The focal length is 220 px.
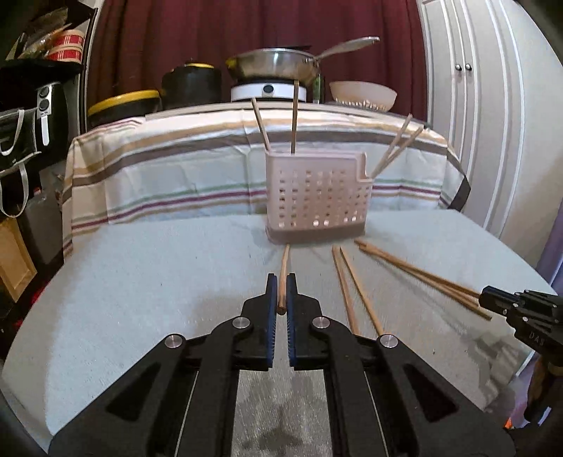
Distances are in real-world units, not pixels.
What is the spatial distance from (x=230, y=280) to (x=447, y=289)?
31.0 centimetres

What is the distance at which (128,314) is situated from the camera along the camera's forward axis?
20.0cm

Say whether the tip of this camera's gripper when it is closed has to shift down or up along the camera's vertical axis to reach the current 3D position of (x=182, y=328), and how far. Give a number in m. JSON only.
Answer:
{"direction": "down", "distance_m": 0.074}

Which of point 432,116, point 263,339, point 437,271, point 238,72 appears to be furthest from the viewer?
point 432,116

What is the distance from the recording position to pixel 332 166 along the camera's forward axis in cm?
31.4

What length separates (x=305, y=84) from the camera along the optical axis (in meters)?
0.594

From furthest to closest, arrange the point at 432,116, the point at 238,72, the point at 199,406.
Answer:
the point at 432,116
the point at 238,72
the point at 199,406

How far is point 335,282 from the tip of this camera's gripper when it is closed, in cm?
16.5

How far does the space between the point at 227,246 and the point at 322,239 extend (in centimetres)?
15.9

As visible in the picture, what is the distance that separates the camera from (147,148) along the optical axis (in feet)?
1.462

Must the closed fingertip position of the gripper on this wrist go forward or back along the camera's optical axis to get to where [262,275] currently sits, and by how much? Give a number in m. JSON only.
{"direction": "forward", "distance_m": 0.155}

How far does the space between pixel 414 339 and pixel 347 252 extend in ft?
0.586

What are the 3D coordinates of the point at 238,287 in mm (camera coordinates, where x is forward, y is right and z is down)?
(263, -54, 75)

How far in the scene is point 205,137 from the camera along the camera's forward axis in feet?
1.505

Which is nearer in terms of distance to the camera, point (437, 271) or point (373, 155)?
point (437, 271)

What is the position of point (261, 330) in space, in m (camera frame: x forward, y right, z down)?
(0.076, -0.008, 0.039)

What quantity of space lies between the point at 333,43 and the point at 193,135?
0.907 metres

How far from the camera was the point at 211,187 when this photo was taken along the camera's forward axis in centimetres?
51.6

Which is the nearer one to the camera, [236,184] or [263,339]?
[263,339]

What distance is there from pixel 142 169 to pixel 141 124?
13.0cm

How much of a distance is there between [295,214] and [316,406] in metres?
0.274

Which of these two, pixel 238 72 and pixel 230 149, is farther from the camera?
pixel 238 72

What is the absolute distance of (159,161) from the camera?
1.530ft

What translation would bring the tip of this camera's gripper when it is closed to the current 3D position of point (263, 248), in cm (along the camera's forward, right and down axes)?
(21.3, -2.9, -0.1)

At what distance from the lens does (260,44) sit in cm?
77.0

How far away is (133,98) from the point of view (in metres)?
0.486

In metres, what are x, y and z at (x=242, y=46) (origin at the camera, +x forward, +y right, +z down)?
(0.752, -0.184, -0.856)
